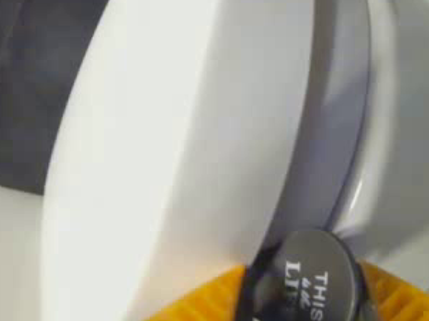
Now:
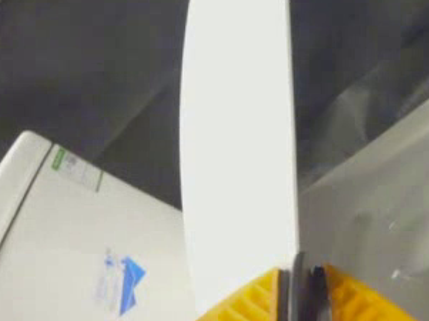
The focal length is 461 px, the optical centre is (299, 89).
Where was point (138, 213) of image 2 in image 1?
out of view
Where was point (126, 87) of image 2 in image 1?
out of view
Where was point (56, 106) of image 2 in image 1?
out of view
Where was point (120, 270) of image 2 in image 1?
out of view
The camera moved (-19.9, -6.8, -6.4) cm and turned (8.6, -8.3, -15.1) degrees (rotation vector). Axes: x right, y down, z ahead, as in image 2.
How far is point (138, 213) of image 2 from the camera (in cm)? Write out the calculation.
Match in image 1: out of view, so can't triangulate
Depth ≈ 53.3 cm
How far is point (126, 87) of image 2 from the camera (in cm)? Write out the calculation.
Match in image 1: out of view, so can't triangulate
Depth ≈ 96.3 cm
